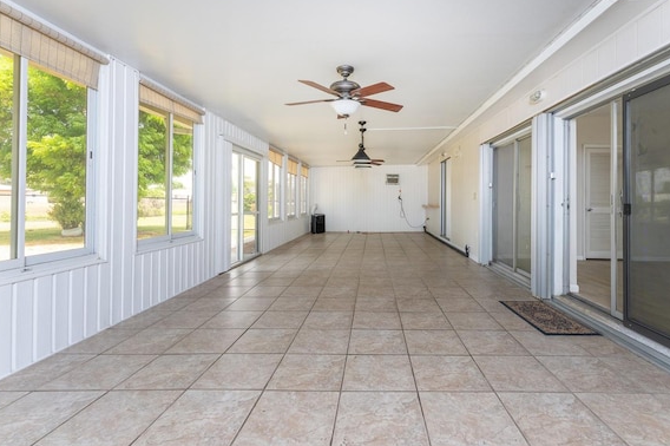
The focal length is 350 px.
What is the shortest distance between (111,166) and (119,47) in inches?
40.6

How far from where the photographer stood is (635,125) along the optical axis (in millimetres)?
2560

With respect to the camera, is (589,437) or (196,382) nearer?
(589,437)

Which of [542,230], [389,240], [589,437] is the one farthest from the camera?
[389,240]

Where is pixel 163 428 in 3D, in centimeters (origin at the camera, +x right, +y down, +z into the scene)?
(-82, 99, 173)

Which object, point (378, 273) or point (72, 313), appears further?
point (378, 273)

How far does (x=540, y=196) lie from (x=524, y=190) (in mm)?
795

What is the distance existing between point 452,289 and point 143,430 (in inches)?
139

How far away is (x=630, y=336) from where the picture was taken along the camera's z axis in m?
2.60

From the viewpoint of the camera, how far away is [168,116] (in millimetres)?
4266

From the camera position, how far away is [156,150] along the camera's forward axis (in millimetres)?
4052

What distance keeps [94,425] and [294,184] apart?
879 cm

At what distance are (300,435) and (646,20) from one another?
10.8 feet

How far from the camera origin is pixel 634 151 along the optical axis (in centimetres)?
259

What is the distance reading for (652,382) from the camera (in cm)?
205

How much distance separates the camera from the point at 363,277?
200 inches

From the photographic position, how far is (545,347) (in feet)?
8.49

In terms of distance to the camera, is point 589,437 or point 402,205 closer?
point 589,437

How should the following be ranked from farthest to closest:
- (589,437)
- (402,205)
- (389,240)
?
(402,205) → (389,240) → (589,437)

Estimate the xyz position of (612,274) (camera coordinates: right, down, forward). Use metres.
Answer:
(2.39, 0.44, 2.94)

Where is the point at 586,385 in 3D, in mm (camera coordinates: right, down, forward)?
(1492, 959, 2043)

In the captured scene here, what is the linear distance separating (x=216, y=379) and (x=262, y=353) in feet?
1.38

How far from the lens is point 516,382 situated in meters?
2.09
